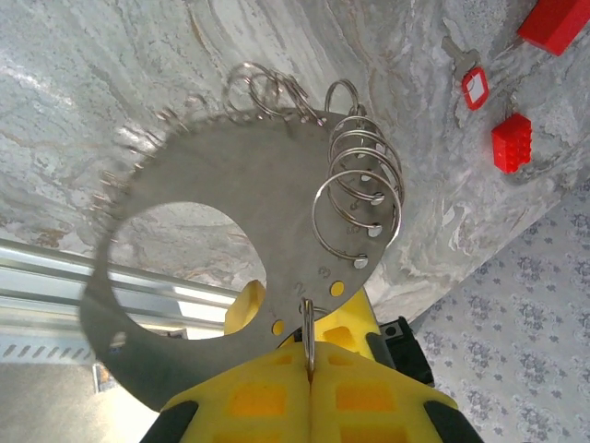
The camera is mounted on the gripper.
Would you mind estimating how wide the studded red plastic block at pixel [511, 136] is? (Unit: millimetres) Leave out the unit.
37
For this image, determine the depth of the studded red plastic block at pixel [511, 136]. (Unit: millimetres) Leave out the unit.
363
